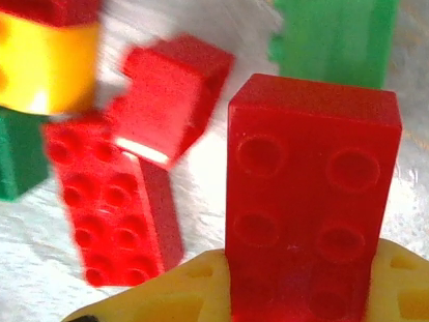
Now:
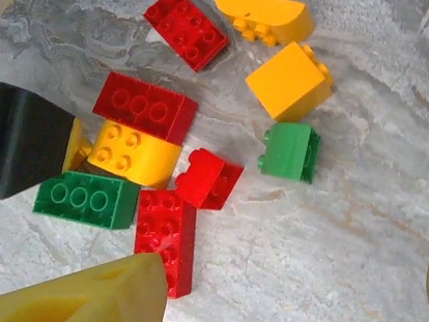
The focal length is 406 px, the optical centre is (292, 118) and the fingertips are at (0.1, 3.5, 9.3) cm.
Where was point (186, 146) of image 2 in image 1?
[107, 20]
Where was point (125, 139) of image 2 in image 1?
out of view
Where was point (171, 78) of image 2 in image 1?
out of view
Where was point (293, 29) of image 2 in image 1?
out of view
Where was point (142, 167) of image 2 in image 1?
[30, 84]
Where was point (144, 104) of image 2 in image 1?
out of view
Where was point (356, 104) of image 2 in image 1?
out of view
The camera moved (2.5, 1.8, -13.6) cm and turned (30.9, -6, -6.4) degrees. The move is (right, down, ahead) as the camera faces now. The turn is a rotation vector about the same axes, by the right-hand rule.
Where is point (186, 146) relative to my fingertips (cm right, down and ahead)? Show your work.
In image 1: (107, 20)
Lens distortion: small
Corrected for the turn = (107, 20) rotated by (-30.9, 6, 6.4) degrees = (155, 226)
Parallax in y = 226 - 146 = 80 px
Pixels from centre = 226 - 118 = 108 px
Depth = (focal length * move down - pixels from centre * move ahead) / parallax = (406 * 1.8 - 108 * (-13.6)) / 80 = (730.8 - (-1468.8)) / 80 = 2199.6 / 80 = 27.5 cm
Right of the camera = (x - centre x) * depth / focal length = (186 - 292) * 27.5 / 406 = -7.2 cm
Down from the camera = (y - centre y) * depth / focal length = (146 - 118) * 27.5 / 406 = 1.9 cm
From the fingertips = (right, down, depth) - fingertips = (-7.2, 1.9, 27.5) - (0.1, 3.5, 9.3) = (-7.3, -1.6, 18.2) cm
Would the fingertips close on that exact spot? no
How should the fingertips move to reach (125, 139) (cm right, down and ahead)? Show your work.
In image 1: out of view, so can't triangulate
Depth: about 26.3 cm
Right of the camera = (x - centre x) * depth / focal length = (125 - 292) * 26.3 / 406 = -10.8 cm
Down from the camera = (y - centre y) * depth / focal length = (139 - 118) * 26.3 / 406 = 1.4 cm
From the fingertips = (right, down, depth) - fingertips = (-10.8, 1.4, 26.3) - (0.1, 3.5, 9.3) = (-10.9, -2.1, 17.0) cm
Would the fingertips close on that exact spot? no
